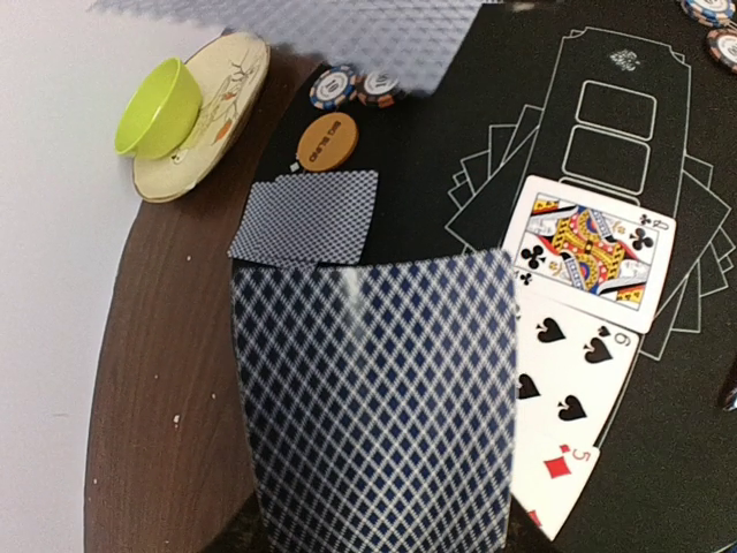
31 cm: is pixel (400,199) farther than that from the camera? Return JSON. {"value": false}
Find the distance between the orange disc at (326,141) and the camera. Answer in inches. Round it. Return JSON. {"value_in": 10}
